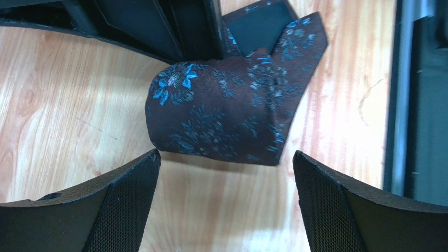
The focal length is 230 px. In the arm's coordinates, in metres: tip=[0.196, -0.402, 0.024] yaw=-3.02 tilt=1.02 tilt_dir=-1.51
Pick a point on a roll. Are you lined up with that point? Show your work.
Roll: pixel (226, 110)
Going straight down, the gripper lands at: (226, 157)
Gap right in the image ≈ -0.004 m
Gap up in the image ≈ 0.021 m
Image right, in the arm's axes = (cos(yaw), sin(yaw)) = (cos(-3.02), sin(-3.02)) = (-0.993, -0.121)
Image up, in the arm's axes = (-sin(yaw), cos(yaw)) = (0.121, -0.993)
Move = gap right × image right + gap up × image up = -0.004 × (-0.993, -0.121) + 0.021 × (0.121, -0.993) = (0.007, -0.020) m
Target = tip + move = (0.196, -0.402) + (0.007, -0.020) = (0.203, -0.422) m
Distance to move = √(0.007² + (-0.020)²) = 0.021 m
Lined up (within 0.02 m)? 0.021 ≥ 0.02, so no
